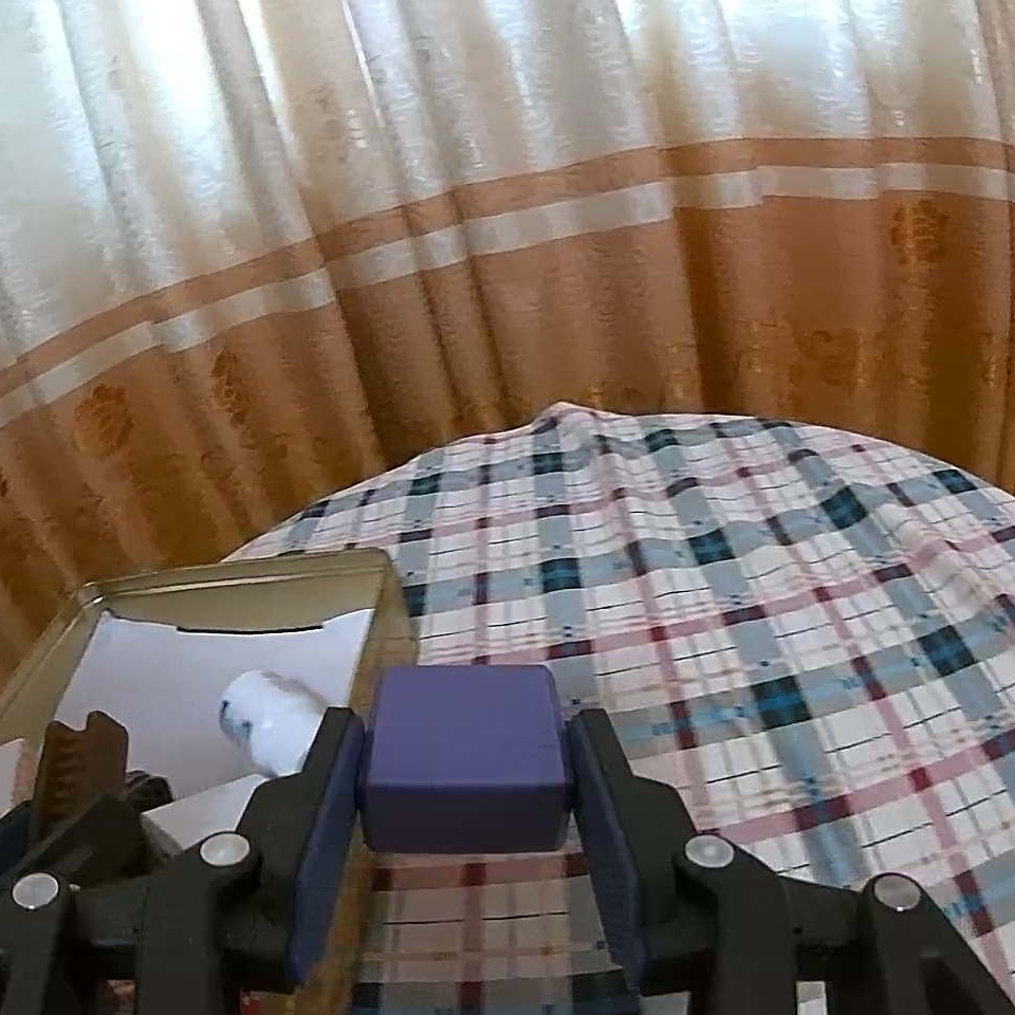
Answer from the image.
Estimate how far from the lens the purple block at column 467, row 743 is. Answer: The purple block at column 467, row 743 sits about 11.4 centimetres away.
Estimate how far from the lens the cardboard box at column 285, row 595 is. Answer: The cardboard box at column 285, row 595 sits about 32.4 centimetres away.
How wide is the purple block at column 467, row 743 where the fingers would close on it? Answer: Somewhere near 3.5 centimetres.
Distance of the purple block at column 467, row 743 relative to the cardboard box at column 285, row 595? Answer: Estimated: 22.9 centimetres.
